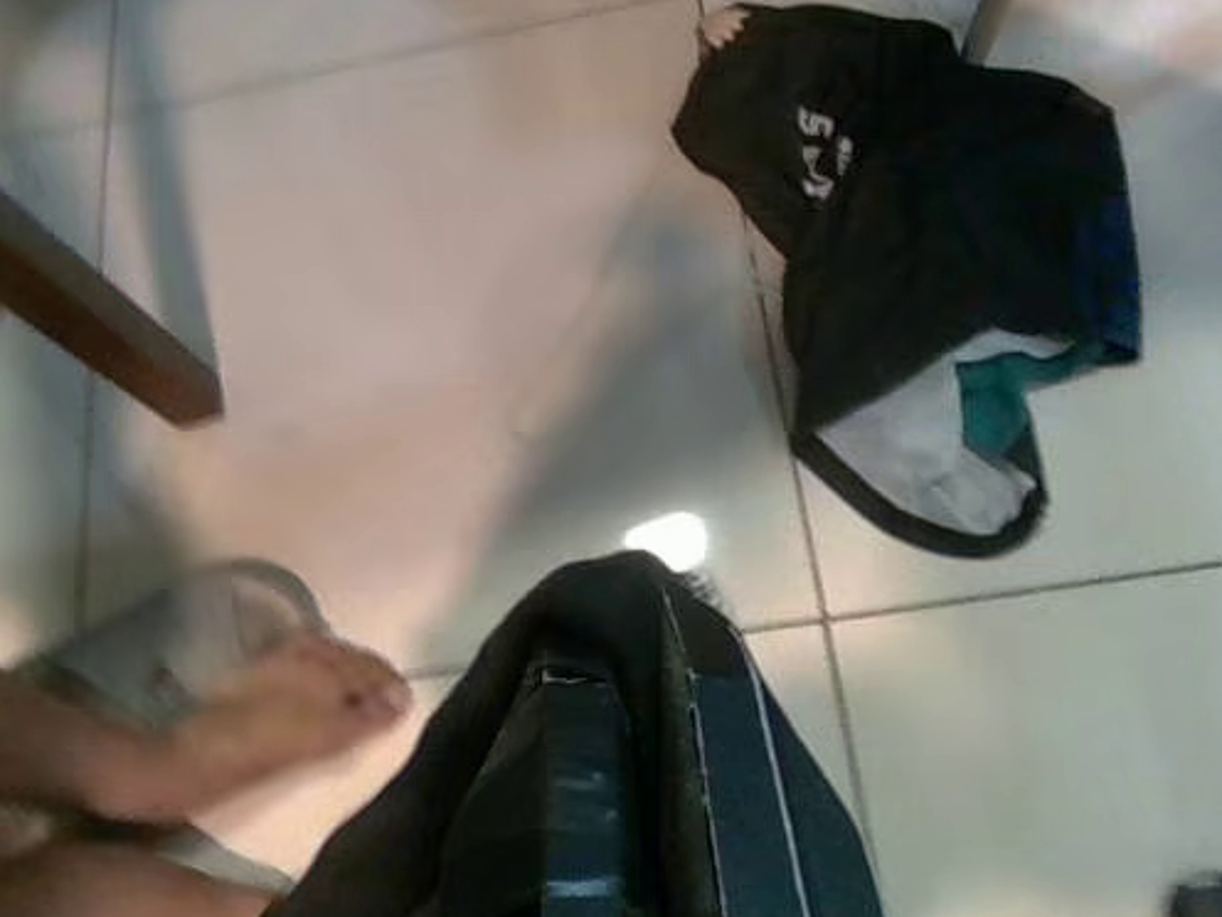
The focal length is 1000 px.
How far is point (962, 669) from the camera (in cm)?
63.4
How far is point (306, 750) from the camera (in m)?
0.641
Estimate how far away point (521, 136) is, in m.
0.840
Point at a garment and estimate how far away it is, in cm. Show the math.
Position in the image: (937, 198)
Endpoints: (784, 313), (1125, 183)
Span in the image = √((1125 − 784)² + (313 − 183)²) = 365 px
Actual span ≈ 26.2 cm
Distance from the camera = focal length × actual span / span in the image = 1000 × 26.2 / 365 = 71.8 cm
